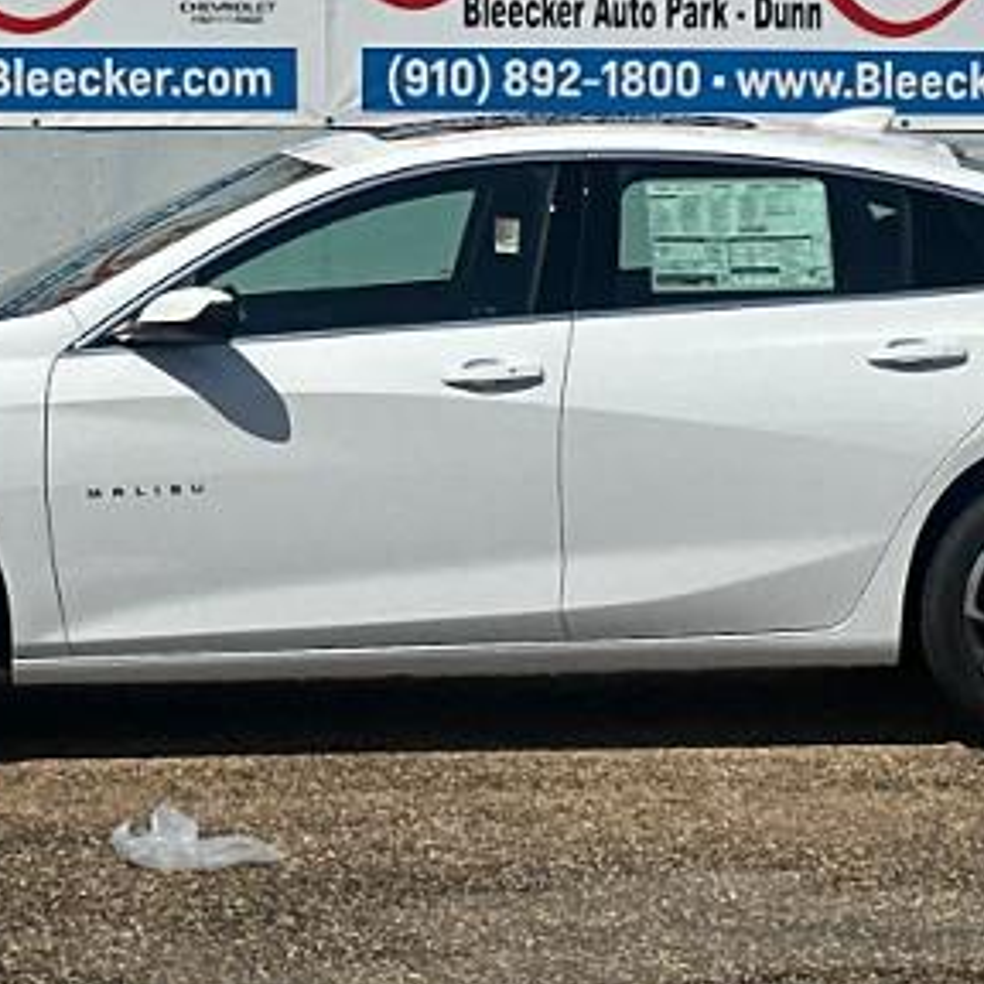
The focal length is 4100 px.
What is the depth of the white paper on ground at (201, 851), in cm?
870.3
